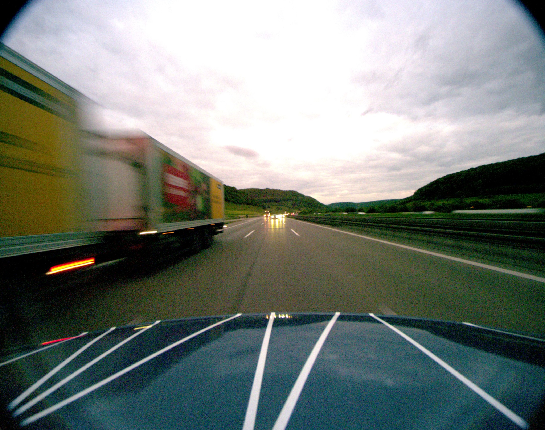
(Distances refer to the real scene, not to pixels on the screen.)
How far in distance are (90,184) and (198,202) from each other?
4.73m

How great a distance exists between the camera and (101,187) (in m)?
3.57

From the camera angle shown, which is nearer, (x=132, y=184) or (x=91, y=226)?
(x=91, y=226)

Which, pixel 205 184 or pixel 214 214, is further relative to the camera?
pixel 214 214

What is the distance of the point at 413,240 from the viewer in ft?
33.8

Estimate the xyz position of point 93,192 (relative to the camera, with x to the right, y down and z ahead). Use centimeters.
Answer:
(-323, -45, 344)

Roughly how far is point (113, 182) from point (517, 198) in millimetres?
100273

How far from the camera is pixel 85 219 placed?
3.28 metres

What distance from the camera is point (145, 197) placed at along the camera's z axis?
498 cm

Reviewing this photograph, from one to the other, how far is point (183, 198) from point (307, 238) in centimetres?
812

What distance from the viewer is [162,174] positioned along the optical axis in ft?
18.4

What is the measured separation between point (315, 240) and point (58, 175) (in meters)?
10.3

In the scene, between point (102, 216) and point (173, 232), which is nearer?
point (102, 216)

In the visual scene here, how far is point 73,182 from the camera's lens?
10.3 feet

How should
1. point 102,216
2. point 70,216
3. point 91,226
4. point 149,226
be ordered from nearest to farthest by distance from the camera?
point 70,216
point 91,226
point 102,216
point 149,226

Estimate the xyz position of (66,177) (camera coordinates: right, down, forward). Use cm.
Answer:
(-323, -62, 299)

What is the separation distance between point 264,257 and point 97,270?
475 centimetres

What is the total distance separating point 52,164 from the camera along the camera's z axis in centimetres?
280

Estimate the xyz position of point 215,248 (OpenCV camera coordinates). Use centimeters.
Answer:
(-300, 163, 986)

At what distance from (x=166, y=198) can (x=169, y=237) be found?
6.13ft

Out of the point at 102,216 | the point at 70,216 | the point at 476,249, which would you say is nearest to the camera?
the point at 70,216

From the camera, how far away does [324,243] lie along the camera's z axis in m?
10.0

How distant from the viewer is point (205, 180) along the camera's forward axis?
9159mm
